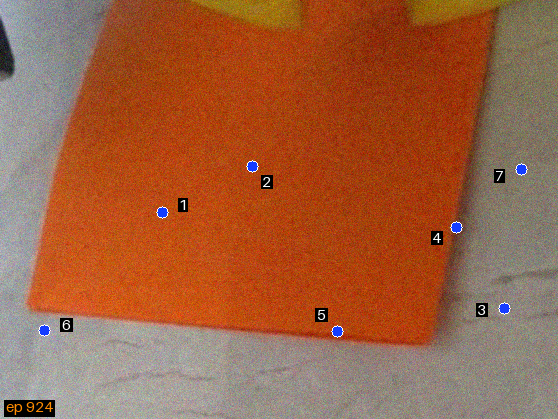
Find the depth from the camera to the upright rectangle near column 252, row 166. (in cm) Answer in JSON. {"answer_cm": 10.6}
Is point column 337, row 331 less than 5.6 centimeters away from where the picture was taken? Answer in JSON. {"answer": false}
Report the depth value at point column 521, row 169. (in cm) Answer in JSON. {"answer_cm": 7.3}
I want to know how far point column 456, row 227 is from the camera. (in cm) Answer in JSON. {"answer_cm": 7.7}
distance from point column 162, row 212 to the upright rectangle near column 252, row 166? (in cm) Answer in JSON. {"answer_cm": 2.1}
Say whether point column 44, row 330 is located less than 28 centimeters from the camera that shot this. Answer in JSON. {"answer": true}
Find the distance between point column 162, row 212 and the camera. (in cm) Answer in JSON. {"answer_cm": 11.9}
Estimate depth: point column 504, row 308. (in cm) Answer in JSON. {"answer_cm": 6.9}
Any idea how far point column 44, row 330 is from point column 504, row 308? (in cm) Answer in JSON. {"answer_cm": 9.7}
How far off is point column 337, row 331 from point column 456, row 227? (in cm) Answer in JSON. {"answer_cm": 1.9}
